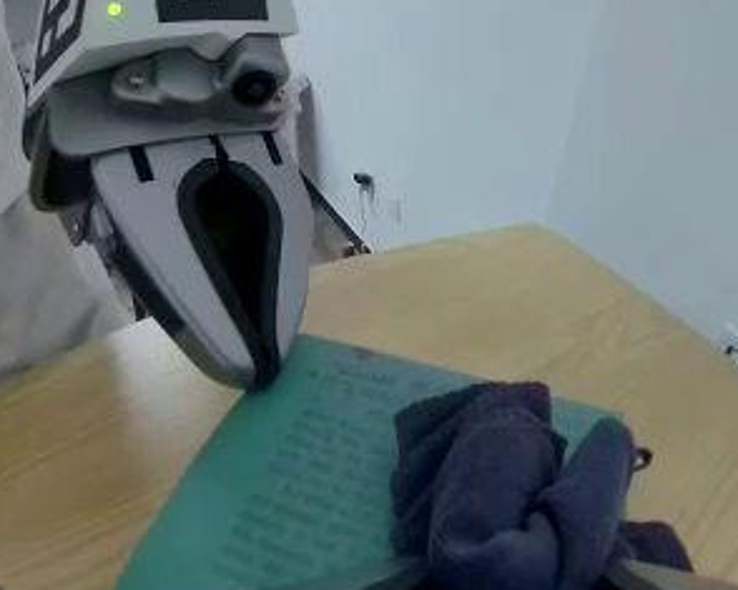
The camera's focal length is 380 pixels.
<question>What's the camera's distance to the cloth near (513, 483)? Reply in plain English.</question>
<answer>It's roughly 0.095 meters from the lens.</answer>
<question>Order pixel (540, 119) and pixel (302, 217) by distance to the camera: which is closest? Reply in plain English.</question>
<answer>Pixel (302, 217) is closer to the camera.</answer>
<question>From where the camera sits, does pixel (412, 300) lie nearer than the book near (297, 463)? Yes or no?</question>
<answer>No</answer>
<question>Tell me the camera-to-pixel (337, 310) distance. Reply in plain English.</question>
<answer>I'd estimate 0.281 meters.</answer>
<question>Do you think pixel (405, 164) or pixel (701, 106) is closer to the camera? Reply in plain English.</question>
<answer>pixel (701, 106)</answer>
